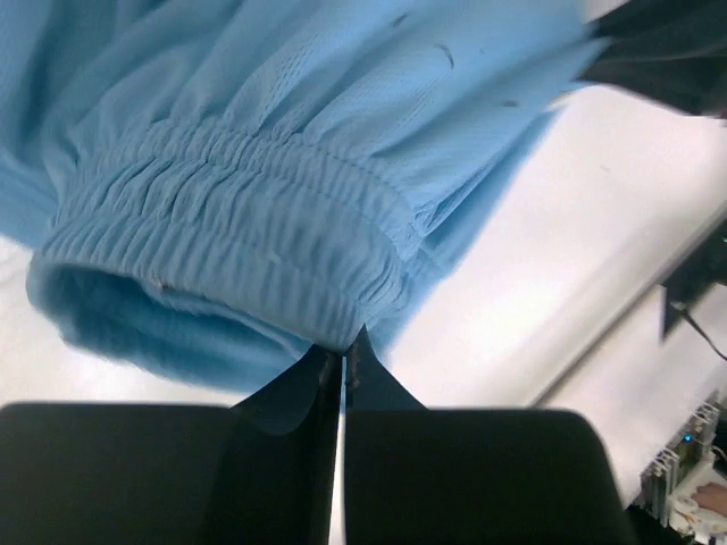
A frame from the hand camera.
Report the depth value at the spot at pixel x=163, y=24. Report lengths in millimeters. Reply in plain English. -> In camera coordinates, the spot at pixel x=163, y=24 has a depth of 151 mm.
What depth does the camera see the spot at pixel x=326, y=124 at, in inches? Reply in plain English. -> The spot at pixel x=326, y=124 has a depth from the camera of 6.1 in.
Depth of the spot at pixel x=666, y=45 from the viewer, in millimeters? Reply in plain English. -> From the viewpoint of this photo, the spot at pixel x=666, y=45 is 198 mm away.
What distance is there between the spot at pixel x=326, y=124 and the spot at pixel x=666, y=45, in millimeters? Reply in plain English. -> The estimated distance from the spot at pixel x=666, y=45 to the spot at pixel x=326, y=124 is 163 mm.
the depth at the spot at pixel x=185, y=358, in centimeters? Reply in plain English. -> The distance between the lens and the spot at pixel x=185, y=358 is 16.1 cm.
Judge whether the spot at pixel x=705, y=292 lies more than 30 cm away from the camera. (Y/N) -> Y.
